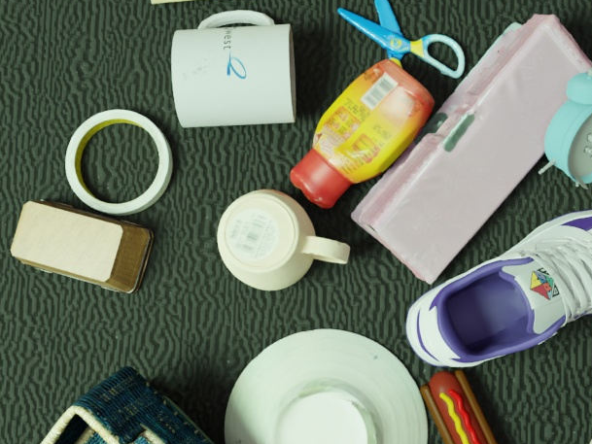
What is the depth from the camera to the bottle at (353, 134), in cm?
76.4
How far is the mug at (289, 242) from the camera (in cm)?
74.1
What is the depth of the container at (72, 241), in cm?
77.6
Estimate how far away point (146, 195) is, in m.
0.79
